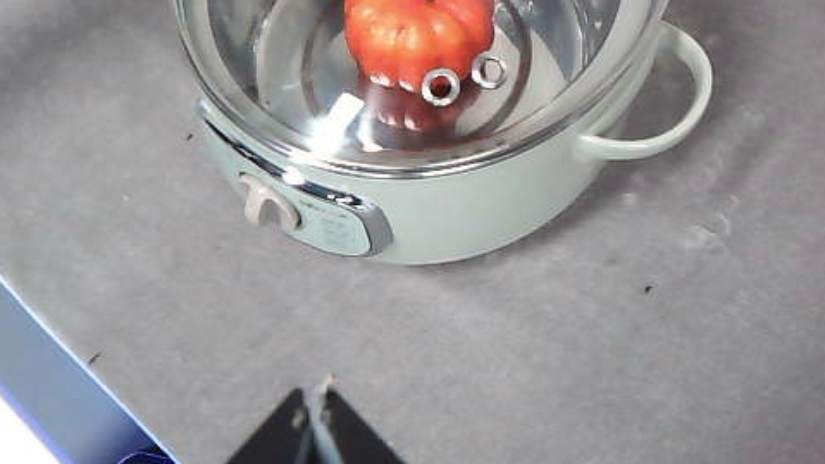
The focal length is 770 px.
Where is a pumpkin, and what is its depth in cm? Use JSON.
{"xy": [421, 18], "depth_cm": 40.8}
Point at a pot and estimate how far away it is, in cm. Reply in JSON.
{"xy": [336, 157], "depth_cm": 35.0}
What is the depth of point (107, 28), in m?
0.564
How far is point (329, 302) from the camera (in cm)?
46.9
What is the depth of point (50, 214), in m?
0.520
